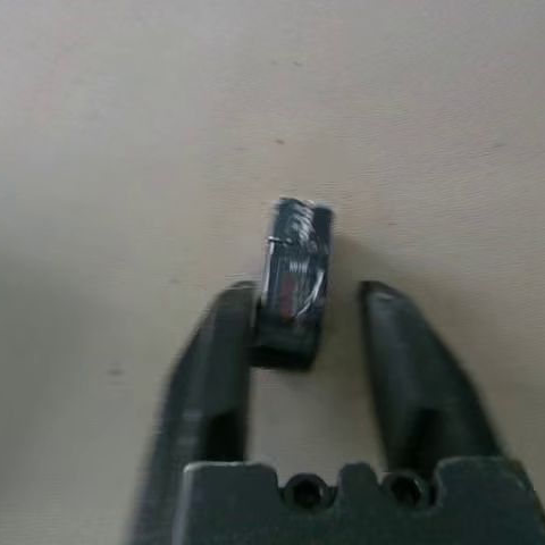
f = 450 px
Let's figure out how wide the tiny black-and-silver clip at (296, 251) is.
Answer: 0.6 inches.
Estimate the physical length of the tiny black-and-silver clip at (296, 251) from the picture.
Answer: 1.6 inches.
